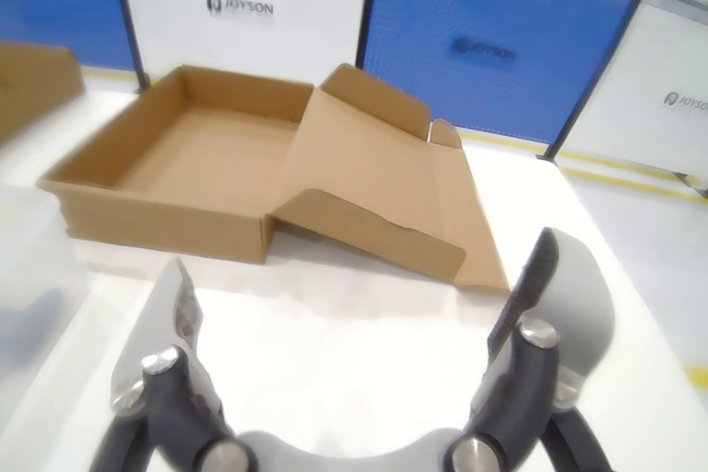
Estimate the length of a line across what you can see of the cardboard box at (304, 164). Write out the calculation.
Actual size ≈ 49.0 cm
Edge pixels: (92, 139), (473, 184)
Apparent size = √((473 - 92)² + (184 - 139)²) = 384 px
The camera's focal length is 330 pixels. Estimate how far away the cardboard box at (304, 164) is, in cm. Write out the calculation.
Distance from the camera = focal length × actual size / apparent size = 330 × 49.0 / 384 = 42.1 cm
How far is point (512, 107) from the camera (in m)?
2.28
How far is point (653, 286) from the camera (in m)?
1.70
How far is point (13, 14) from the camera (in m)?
2.04
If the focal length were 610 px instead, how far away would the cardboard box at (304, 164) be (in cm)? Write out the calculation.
Distance from the camera = focal length × actual size / apparent size = 610 × 49.0 / 384 = 77.8 cm
